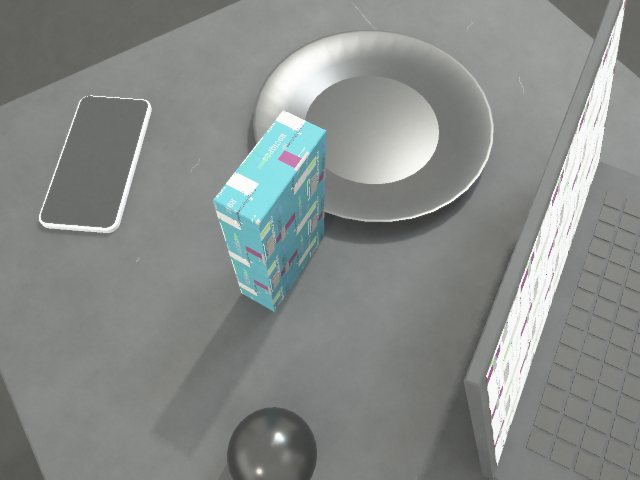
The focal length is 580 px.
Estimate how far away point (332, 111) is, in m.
0.614
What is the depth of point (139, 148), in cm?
59.0
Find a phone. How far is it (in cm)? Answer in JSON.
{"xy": [96, 165], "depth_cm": 57.6}
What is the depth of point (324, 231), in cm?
55.3
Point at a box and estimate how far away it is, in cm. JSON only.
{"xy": [275, 209], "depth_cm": 38.6}
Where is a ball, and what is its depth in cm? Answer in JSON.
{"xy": [272, 447], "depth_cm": 40.1}
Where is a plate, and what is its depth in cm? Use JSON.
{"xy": [384, 121], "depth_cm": 60.8}
